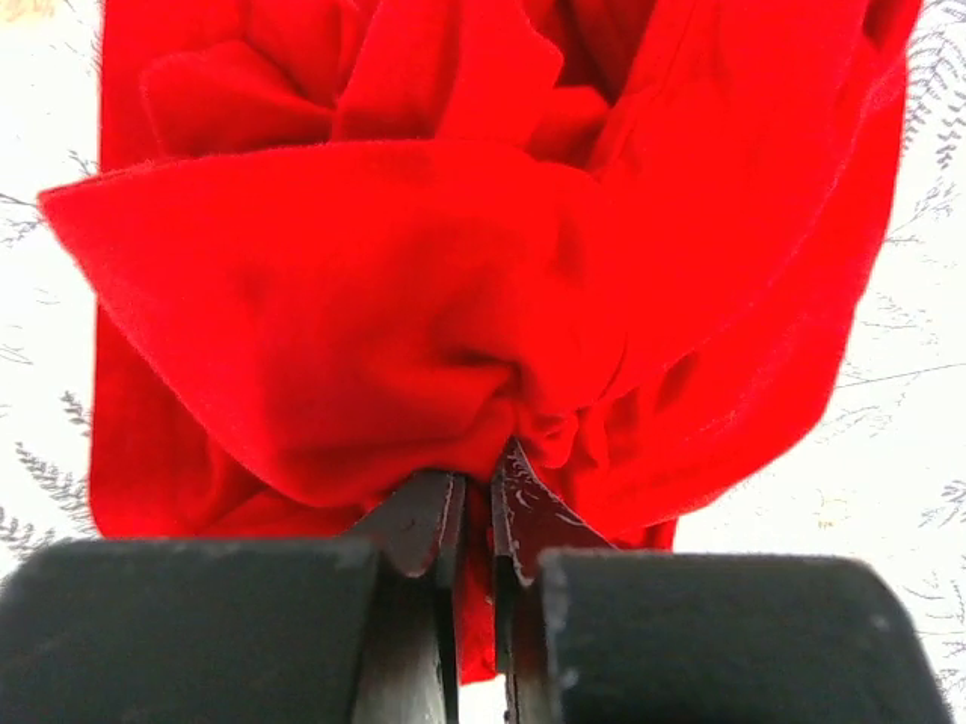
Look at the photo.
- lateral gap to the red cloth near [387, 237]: 0.014 m left.
